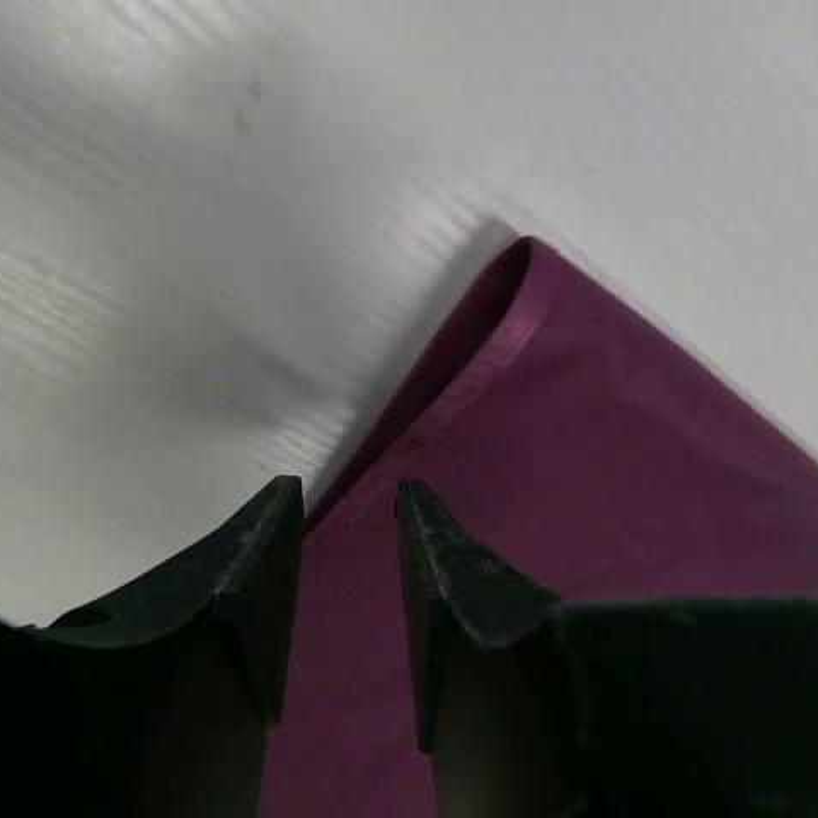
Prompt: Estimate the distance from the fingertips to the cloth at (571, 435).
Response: About 7.0 cm from the cloth at (571, 435).

